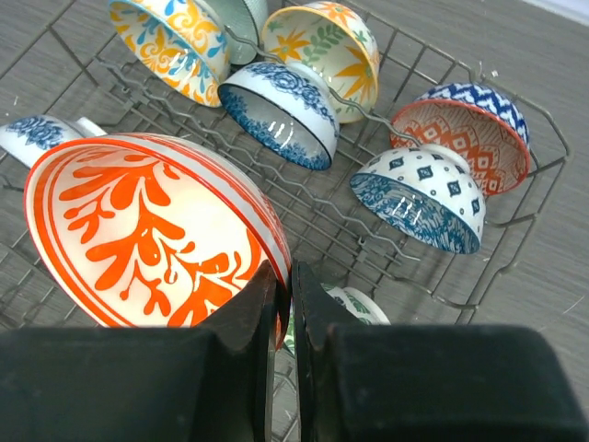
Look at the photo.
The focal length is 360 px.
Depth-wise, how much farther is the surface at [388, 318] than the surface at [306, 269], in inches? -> 8.5 in
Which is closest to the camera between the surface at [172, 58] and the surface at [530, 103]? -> the surface at [530, 103]
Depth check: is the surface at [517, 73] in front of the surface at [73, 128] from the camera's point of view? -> no
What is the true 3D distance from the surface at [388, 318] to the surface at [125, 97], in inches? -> 14.1 in
